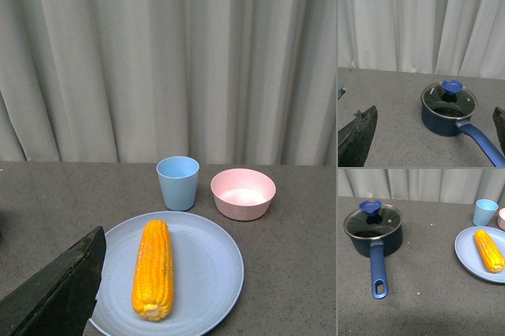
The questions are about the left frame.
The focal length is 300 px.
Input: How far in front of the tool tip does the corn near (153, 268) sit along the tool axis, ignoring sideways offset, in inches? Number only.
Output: 7.3
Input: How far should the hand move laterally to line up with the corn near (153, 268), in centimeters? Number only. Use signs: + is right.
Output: -6.4
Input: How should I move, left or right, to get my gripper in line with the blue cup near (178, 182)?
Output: left
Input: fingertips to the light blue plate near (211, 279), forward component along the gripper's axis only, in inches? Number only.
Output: 8.1
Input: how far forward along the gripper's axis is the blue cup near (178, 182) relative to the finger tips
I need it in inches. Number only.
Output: 13.8
